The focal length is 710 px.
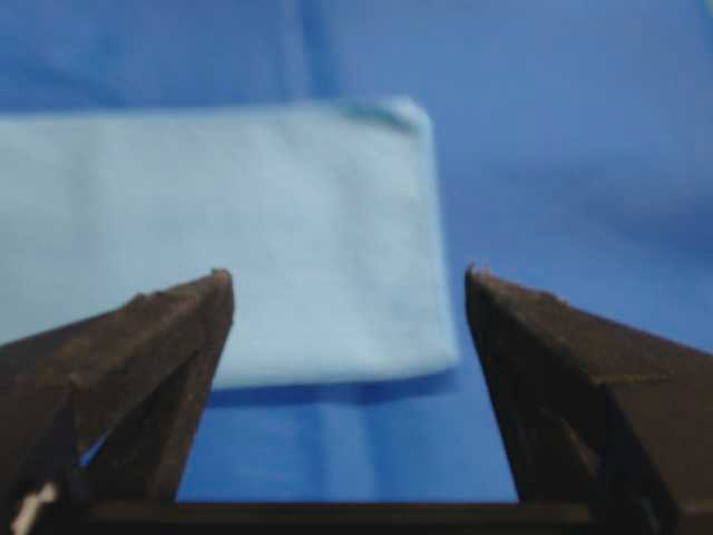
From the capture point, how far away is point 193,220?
0.326 m

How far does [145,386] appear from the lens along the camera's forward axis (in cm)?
11.1

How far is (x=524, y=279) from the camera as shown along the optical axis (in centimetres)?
32.7

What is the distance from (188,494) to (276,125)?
175 mm

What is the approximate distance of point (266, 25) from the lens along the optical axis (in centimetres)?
37.8

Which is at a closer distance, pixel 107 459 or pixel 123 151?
pixel 107 459

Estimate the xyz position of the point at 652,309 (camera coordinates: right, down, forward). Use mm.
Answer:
(141, 21, 323)

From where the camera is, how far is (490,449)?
11.72 inches

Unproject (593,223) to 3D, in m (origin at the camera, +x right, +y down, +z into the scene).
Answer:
(0.119, -0.019, 0.339)

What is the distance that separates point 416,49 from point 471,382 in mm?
179

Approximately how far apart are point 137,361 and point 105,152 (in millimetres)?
256

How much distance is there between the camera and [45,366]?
3.83 inches

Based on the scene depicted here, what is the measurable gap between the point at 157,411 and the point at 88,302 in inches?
7.55

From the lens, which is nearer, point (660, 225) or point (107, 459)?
point (107, 459)

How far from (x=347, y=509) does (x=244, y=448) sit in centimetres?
22.6

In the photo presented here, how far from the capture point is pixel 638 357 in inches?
4.04

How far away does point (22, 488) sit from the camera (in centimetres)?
8.7

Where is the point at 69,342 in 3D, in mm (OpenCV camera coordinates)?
(-42, 12, 108)

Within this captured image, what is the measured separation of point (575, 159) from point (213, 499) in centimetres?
23.3

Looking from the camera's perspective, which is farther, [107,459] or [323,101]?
[323,101]

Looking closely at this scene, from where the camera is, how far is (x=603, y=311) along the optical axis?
12.67 inches
